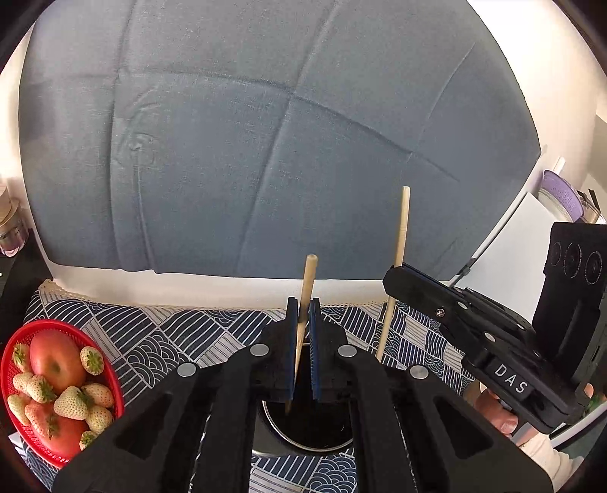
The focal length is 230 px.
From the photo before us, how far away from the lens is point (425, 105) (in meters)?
0.26

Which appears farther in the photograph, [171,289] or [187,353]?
[171,289]

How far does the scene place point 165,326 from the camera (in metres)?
0.28

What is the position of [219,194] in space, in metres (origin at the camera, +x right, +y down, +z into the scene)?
(-0.104, -0.066, 0.275)

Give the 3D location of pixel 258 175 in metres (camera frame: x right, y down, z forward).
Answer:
(-0.053, -0.087, 0.273)

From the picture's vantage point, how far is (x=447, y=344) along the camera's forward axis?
48.6 cm

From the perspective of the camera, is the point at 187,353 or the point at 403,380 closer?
the point at 403,380

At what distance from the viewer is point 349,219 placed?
374 millimetres

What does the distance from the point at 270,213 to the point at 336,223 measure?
11.1 cm

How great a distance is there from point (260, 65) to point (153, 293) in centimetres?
35.3

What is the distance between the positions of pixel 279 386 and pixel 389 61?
32.3cm

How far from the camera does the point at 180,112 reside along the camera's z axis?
18.9 centimetres

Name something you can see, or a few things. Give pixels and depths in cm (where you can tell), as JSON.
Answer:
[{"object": "patterned tablecloth", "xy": [159, 334], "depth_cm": 26.9}, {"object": "dark round holder", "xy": [307, 432]}, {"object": "blue fabric backdrop", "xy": [266, 133], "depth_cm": 23.6}]

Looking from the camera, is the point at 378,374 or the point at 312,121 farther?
the point at 312,121

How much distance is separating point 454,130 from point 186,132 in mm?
398

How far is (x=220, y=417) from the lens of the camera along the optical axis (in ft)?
0.15

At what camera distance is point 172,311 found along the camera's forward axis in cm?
30.5

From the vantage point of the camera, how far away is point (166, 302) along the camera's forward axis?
0.32m
